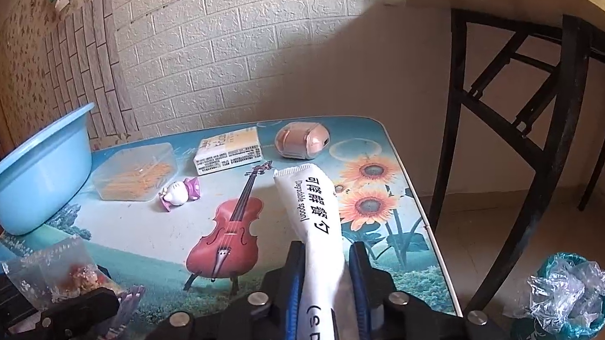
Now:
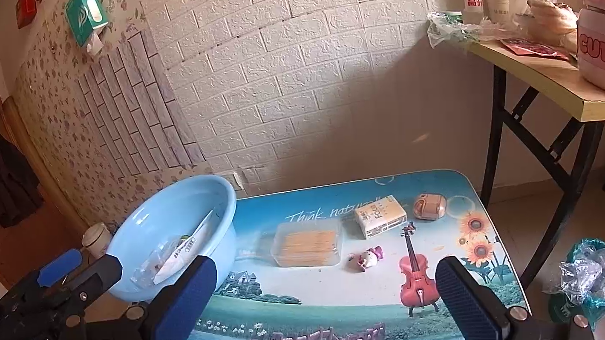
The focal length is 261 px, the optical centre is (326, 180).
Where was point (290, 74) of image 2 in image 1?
[225, 38]
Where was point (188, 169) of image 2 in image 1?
[122, 139]
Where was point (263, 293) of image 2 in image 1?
[73, 225]
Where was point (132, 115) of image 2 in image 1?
[82, 76]
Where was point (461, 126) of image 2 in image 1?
[412, 112]
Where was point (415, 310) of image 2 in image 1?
[197, 281]
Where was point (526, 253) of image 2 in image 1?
[485, 267]
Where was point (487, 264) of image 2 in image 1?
[376, 228]
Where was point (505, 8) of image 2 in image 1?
out of view
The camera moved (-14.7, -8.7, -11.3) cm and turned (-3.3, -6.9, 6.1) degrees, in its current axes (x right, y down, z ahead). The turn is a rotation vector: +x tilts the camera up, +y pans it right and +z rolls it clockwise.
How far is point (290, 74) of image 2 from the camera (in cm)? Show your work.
In image 1: (225, 38)
Lens distortion: too large to triangulate
Estimated depth ~ 74.9 cm
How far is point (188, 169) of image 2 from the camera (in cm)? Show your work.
In image 1: (122, 139)
Lens distortion: too large to triangulate
Estimated depth ~ 101.3 cm
